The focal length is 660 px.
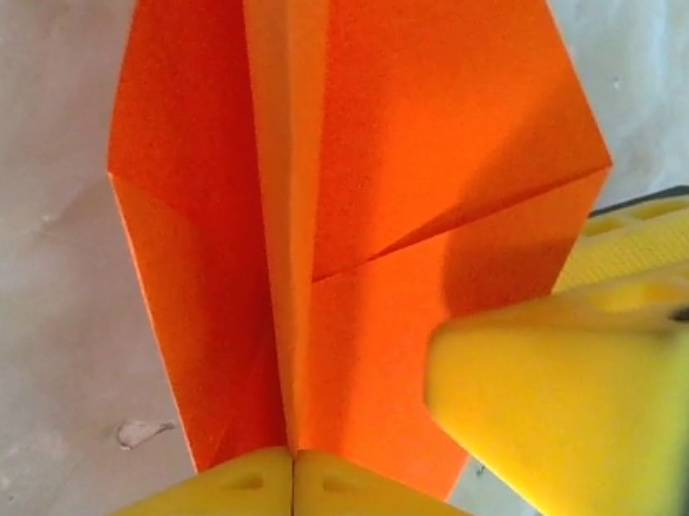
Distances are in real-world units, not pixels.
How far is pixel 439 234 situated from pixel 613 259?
0.041 meters

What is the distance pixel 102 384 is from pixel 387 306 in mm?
57

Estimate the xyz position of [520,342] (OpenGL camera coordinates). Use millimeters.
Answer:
(23, -11, -90)

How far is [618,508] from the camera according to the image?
0.266 ft

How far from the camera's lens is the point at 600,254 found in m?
0.125

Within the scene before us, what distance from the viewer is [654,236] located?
12.6cm

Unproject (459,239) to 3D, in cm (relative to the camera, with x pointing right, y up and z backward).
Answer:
(1.8, 0.3, -10.6)

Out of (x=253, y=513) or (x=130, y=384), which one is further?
(x=130, y=384)

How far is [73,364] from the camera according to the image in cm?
11.6

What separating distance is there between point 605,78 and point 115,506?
0.206 m

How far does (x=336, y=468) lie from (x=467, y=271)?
0.133 ft

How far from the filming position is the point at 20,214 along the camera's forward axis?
10.6cm

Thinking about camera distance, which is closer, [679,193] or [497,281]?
[497,281]

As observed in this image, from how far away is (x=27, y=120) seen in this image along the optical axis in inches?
4.10

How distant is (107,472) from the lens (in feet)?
0.405

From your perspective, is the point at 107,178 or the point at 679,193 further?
the point at 679,193

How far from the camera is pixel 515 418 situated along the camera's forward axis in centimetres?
9.2
